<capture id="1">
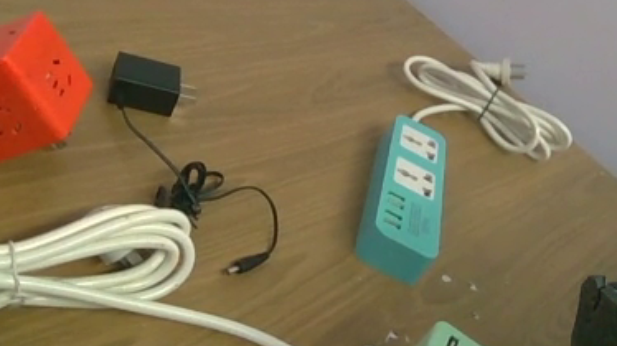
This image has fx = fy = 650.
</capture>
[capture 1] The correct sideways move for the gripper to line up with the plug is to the left.
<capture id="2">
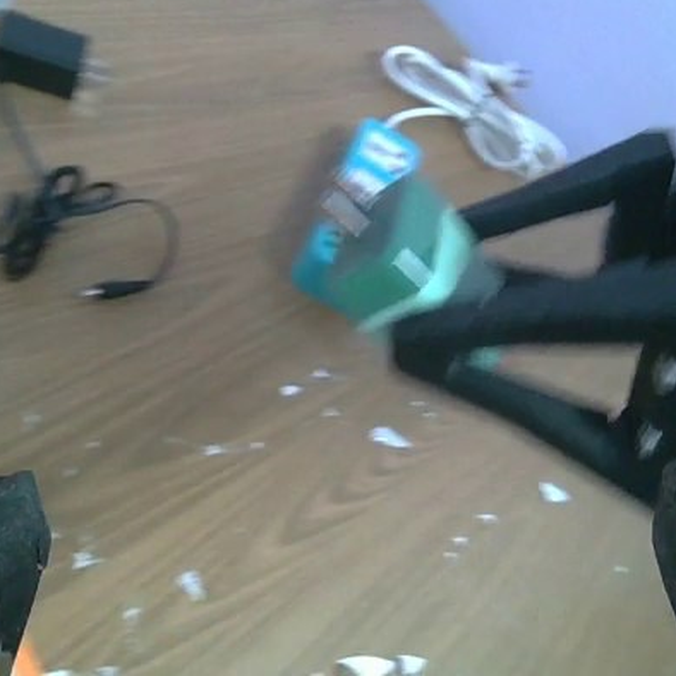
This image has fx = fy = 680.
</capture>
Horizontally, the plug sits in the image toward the left.
